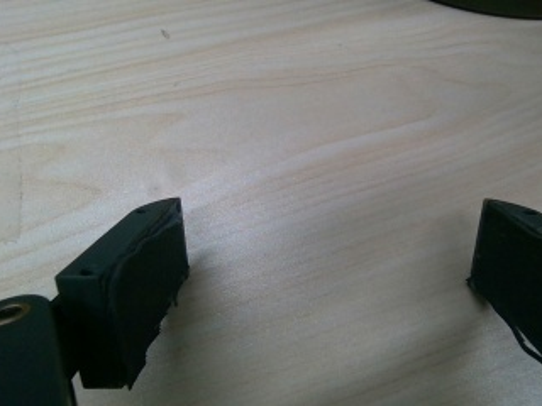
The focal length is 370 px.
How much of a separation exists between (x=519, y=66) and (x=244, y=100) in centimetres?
11.2

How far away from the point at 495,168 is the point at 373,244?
2.10 inches

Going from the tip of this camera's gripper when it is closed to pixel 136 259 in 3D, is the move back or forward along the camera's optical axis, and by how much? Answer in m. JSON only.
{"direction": "back", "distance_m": 0.041}

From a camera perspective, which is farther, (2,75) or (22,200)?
(2,75)

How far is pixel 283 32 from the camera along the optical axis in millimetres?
158

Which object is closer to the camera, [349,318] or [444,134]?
[349,318]

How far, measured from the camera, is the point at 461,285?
4.08 inches

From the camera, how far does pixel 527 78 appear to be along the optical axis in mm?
139

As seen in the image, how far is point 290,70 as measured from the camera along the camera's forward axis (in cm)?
14.7

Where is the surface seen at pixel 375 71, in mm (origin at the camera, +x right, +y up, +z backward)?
(42, 53, -145)

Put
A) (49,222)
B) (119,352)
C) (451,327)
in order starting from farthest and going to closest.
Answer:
(49,222) > (451,327) > (119,352)

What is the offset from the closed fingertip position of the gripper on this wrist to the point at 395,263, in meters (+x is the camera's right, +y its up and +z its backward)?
(0.019, -0.011, 0.004)

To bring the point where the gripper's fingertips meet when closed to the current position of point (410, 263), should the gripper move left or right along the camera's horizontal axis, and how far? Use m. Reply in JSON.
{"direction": "right", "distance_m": 0.024}

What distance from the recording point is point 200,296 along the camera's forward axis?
0.351 feet

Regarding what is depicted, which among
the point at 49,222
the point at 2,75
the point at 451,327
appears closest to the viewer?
the point at 451,327

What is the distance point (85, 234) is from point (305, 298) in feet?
0.231

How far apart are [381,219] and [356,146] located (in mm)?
29

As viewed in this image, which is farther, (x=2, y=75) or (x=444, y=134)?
(x=2, y=75)

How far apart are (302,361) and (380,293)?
1.14 inches

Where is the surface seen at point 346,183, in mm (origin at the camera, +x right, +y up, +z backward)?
(25, 7, -122)

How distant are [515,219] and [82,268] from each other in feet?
0.283

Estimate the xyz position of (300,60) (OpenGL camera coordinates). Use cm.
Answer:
(1.2, 5.9, -15.0)

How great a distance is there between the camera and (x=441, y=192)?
4.65 inches

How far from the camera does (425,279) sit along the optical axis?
4.14 inches

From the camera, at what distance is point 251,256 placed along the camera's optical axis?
0.112 metres

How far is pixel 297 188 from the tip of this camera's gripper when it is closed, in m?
0.018

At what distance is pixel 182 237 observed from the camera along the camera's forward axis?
0.091m
